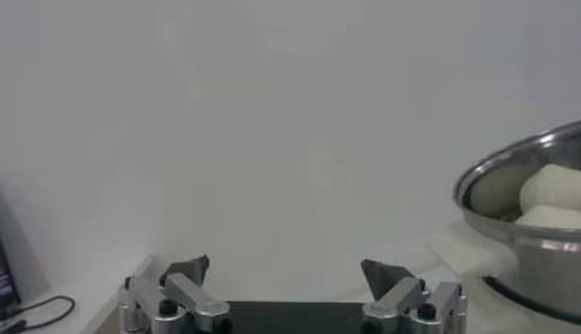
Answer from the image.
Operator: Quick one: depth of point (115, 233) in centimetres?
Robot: 70.5 centimeters
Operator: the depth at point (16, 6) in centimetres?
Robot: 65.1 centimeters
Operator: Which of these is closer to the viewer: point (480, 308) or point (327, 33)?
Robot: Point (480, 308)
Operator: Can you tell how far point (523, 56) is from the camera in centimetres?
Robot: 65.3 centimeters
